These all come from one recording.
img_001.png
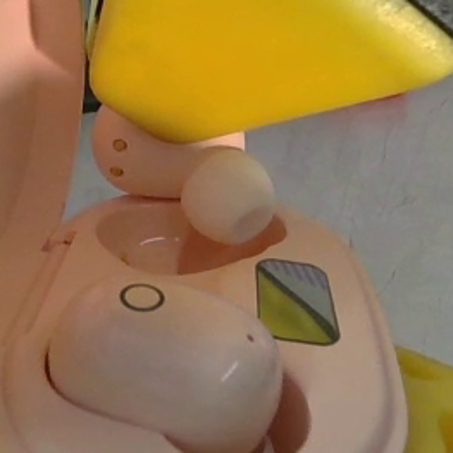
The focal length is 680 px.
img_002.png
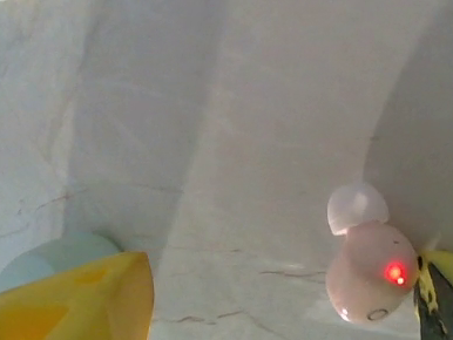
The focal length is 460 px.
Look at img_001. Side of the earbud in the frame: left.
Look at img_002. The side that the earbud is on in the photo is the right.
